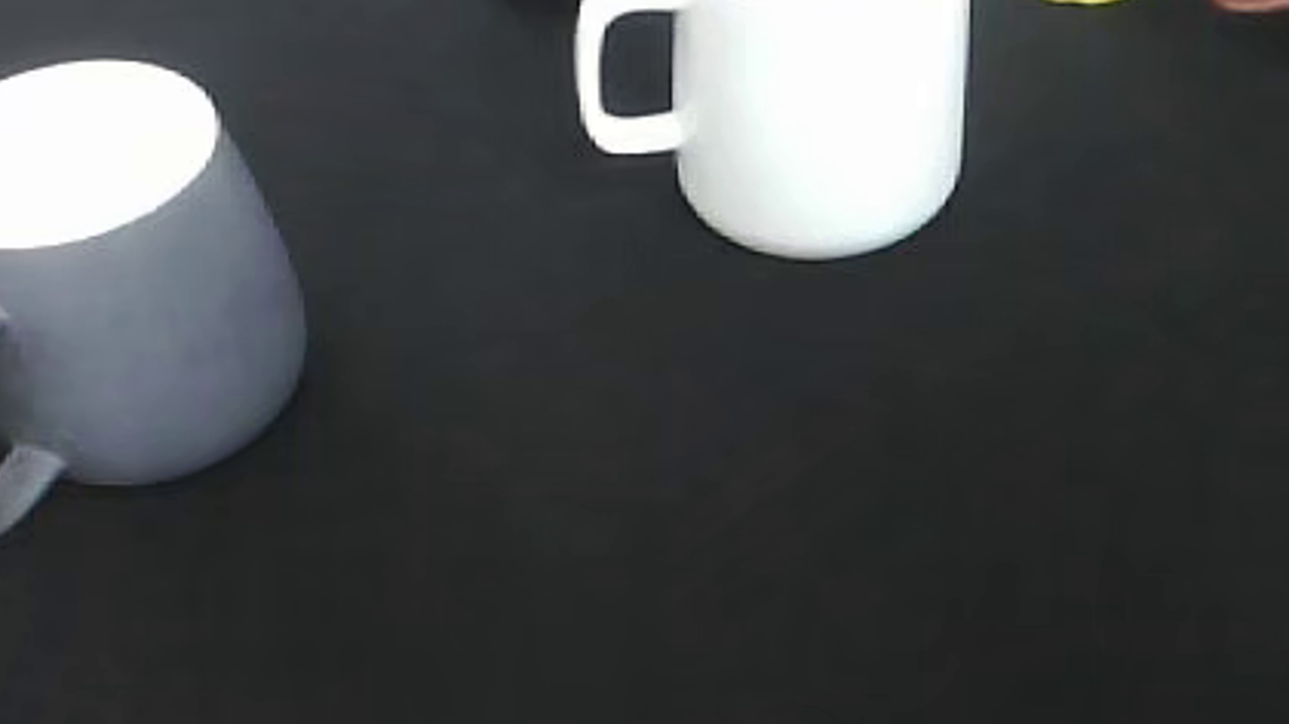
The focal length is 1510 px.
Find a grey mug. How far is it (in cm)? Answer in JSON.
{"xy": [84, 283], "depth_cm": 35.5}
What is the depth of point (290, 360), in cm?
41.8
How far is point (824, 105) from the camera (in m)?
0.429
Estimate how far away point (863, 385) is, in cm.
41.7
